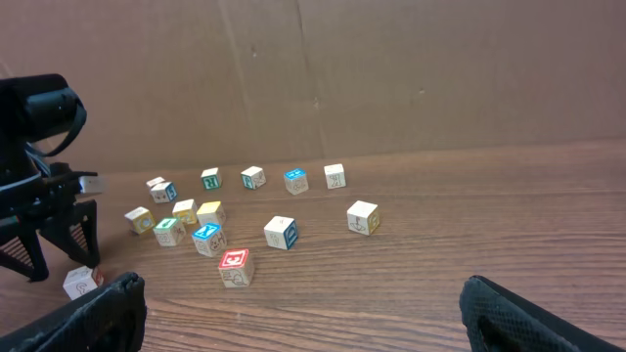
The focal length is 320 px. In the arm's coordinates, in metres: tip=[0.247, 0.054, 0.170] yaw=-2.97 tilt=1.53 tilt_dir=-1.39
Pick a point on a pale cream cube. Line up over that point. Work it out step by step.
Pale cream cube: at (334, 170)
Going straight down, the gripper lands: below the picture
Gap right in the picture ≈ 0.009 m
Gap up in the picture ≈ 0.396 m
Picture right, in the arm's axes = (cos(yaw), sin(yaw)) = (cos(-2.97), sin(-2.97)) = (-0.985, -0.171)
Picture up, in the arm's axes = (-sin(yaw), cos(yaw)) = (0.171, -0.985)
Move = gap right × picture right + gap up × picture up = 0.009 × (-0.985, -0.171) + 0.396 × (0.171, -0.985) = (0.059, -0.392) m
New position = tip + move = (0.247, 0.054) + (0.059, -0.392) = (0.306, -0.338) m
Distance to move = √(0.059² + (-0.392)²) = 0.396 m
Already lined up (within 0.02 m)? 0.396 ≥ 0.02, so no
